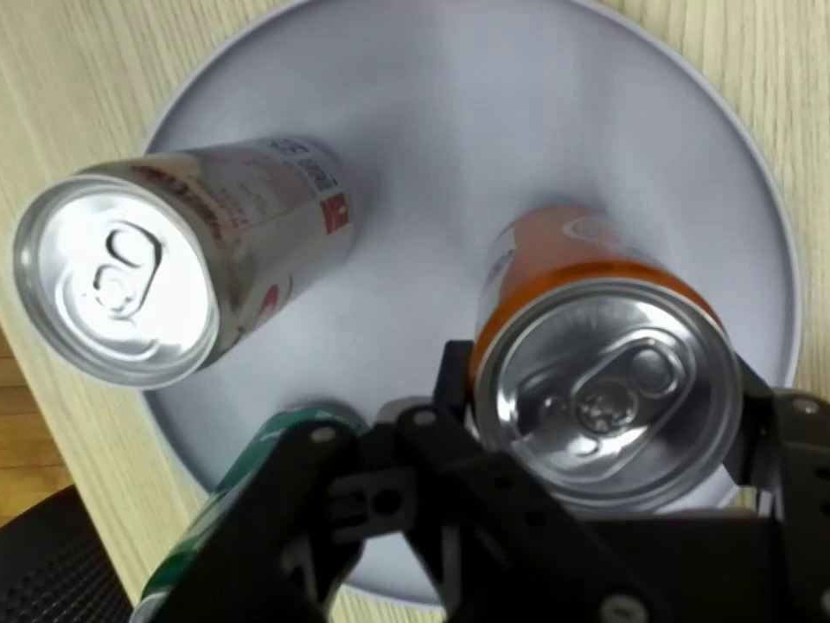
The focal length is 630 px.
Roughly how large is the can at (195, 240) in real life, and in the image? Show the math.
Actual size ~ 10.8 cm
Endpoints: (34, 324), (337, 168)
Size in pixels = sqrt((337 - 34)**2 + (324 - 168)**2) = 341 px
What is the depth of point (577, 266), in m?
0.140
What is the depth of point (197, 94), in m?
0.228
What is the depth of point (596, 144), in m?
0.227
